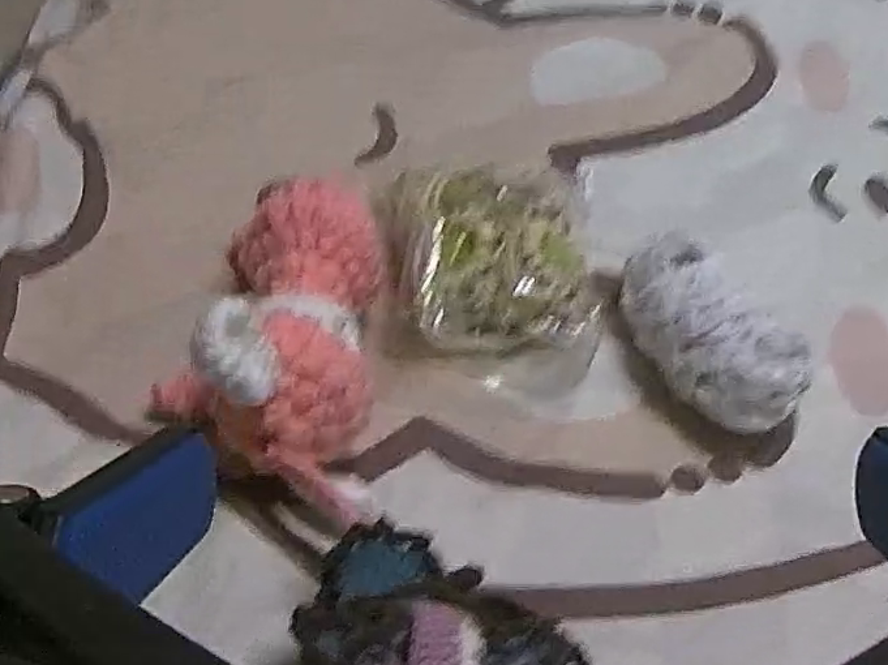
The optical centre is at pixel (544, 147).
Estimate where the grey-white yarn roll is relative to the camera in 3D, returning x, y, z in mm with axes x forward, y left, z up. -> [318, -64, -50]
